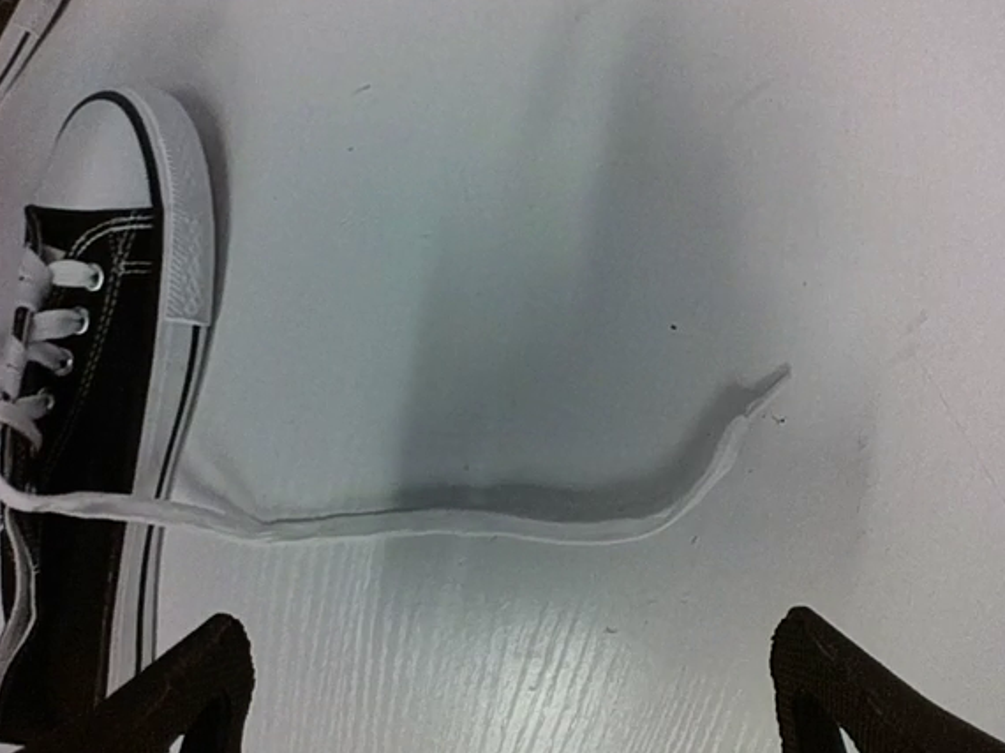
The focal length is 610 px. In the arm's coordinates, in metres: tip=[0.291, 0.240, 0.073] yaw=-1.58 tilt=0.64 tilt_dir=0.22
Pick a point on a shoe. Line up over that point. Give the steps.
Shoe: pixel (89, 410)
Going straight down, the gripper lands at: (565, 563)
Error right in the picture ≈ -0.154 m
Error up in the picture ≈ 0.042 m
Picture right, in the arm's axes = (cos(yaw), sin(yaw)) = (cos(-1.58), sin(-1.58)) = (-0.009, -1.000)
Picture up, in the arm's axes = (-sin(yaw), cos(yaw)) = (1.000, -0.009)
Move = error right × picture right + error up × picture up = -0.154 × (-0.009, -1.000) + 0.042 × (1.000, -0.009) = (0.043, 0.154) m
Goal = tip + move = (0.291, 0.240) + (0.043, 0.154) = (0.334, 0.394) m
Distance to move = √(0.043² + 0.154²) = 0.160 m
Lined up before moving (within 0.02 m)? 0.160 ≥ 0.02, so no
